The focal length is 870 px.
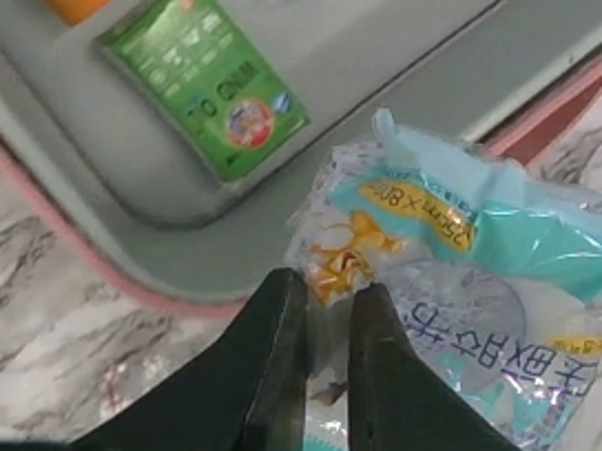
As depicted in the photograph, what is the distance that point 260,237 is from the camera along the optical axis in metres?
0.258

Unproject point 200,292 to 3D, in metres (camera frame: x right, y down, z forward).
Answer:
(-0.025, 0.017, 0.221)

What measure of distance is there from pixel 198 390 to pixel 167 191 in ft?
0.644

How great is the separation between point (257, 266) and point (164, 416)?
15.1cm

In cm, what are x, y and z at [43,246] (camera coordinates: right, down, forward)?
(-8.2, 0.7, 28.5)

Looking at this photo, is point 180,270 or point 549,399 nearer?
point 549,399

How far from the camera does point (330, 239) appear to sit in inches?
5.54

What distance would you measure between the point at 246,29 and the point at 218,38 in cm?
2.4

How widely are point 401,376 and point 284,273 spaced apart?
0.049m

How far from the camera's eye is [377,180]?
0.138 meters

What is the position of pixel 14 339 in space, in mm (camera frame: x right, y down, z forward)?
(-93, 37, 289)

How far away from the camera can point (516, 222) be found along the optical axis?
0.135m

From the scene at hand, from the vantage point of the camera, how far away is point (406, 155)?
0.455 ft

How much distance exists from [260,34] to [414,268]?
0.531 feet

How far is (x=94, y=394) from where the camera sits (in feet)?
0.990

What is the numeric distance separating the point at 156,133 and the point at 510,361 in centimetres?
16.6

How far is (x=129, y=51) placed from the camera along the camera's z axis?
0.830 feet

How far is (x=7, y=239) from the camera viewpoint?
0.281 metres

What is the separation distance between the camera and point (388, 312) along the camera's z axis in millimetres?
123
